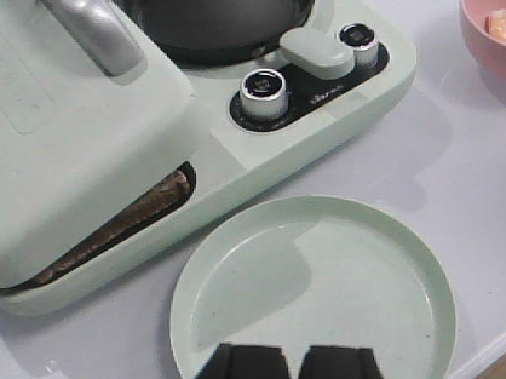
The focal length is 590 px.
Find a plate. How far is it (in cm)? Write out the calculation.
Location: (302, 271)
Opposite edges: (181, 276), (456, 321)
Apparent size = √((456 - 181)² + (321 - 276)²) = 279 px
Physical size ≈ 18.2 cm
Depth = focal length · physical size / apparent size = 590 · 18.2 / 279 = 38.5 cm
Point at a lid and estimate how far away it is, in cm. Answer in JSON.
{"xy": [33, 144], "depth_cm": 33.5}
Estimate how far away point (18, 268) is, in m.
0.327
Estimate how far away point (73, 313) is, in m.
0.408
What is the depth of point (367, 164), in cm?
47.2
